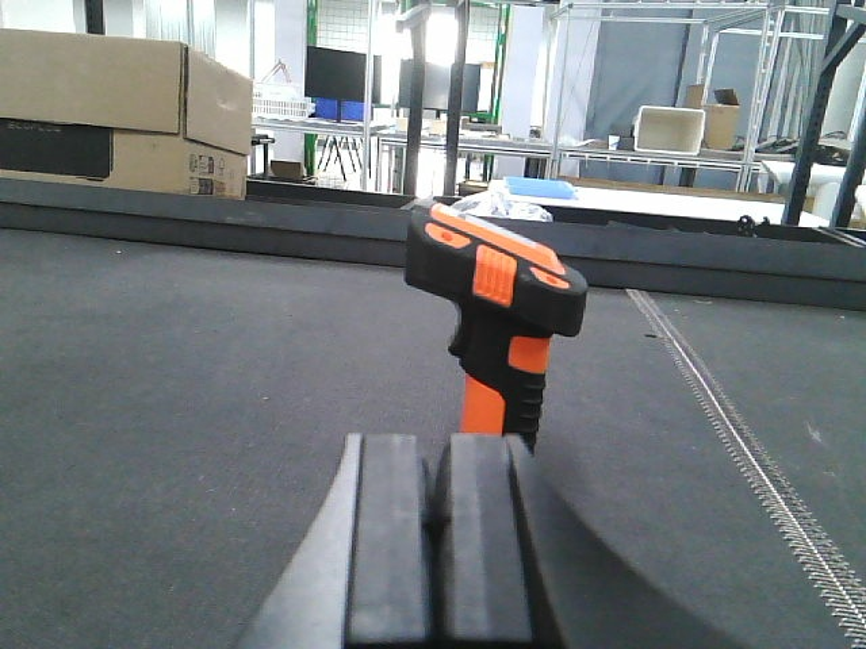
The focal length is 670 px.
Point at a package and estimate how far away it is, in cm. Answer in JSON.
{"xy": [127, 114], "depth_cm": 100.2}
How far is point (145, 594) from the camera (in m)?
0.33
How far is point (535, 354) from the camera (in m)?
0.36
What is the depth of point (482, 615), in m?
0.08
